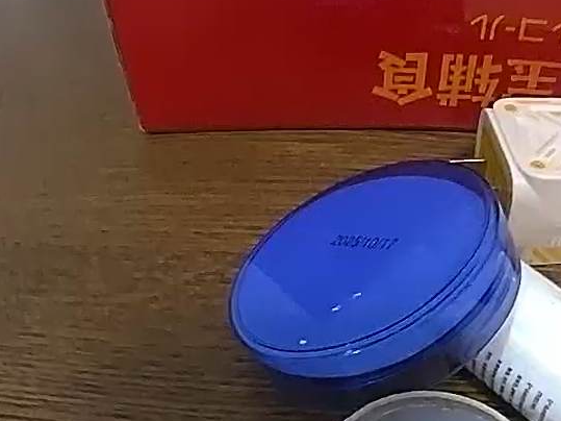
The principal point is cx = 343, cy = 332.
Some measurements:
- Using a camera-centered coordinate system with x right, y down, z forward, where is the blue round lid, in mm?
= [11, -5, 132]
